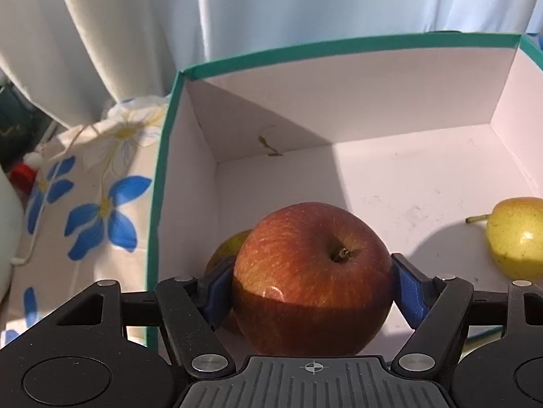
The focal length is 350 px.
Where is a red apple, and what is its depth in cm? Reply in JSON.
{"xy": [312, 271], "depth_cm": 10.6}
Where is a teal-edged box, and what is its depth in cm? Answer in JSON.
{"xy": [411, 134], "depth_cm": 32.1}
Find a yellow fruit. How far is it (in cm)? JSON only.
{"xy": [529, 233], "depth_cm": 20.2}
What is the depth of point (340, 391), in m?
0.053
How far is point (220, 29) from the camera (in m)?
0.367
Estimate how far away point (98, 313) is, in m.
0.080
